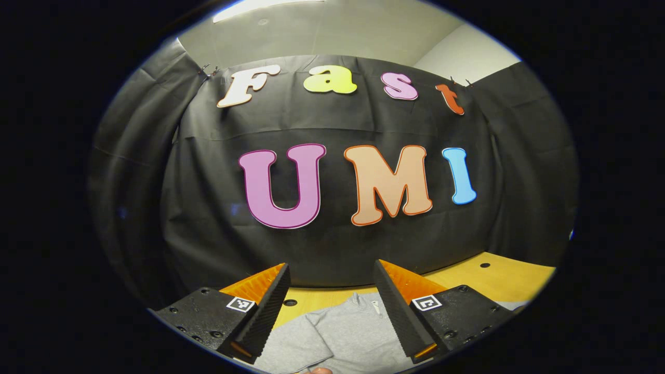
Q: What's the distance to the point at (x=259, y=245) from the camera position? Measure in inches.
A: about 21.4 inches
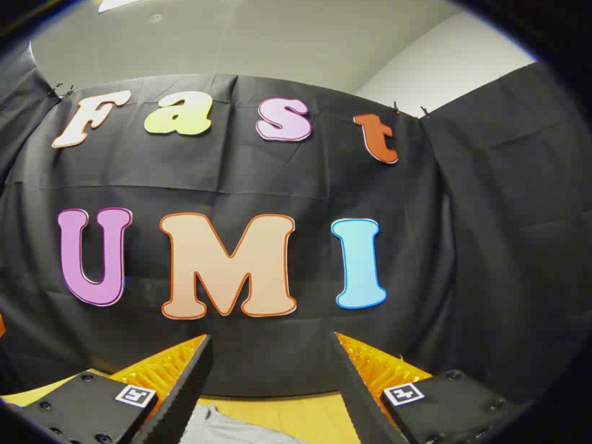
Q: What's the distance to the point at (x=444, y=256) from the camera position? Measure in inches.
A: about 30.7 inches
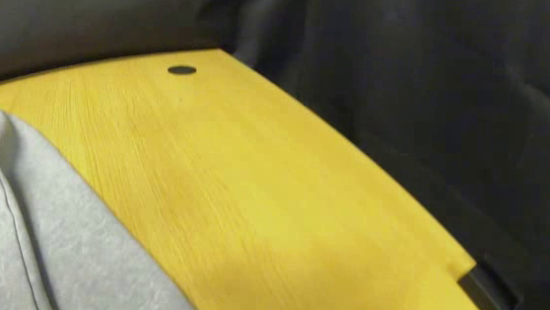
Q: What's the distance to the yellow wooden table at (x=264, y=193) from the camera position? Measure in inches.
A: about 13.1 inches
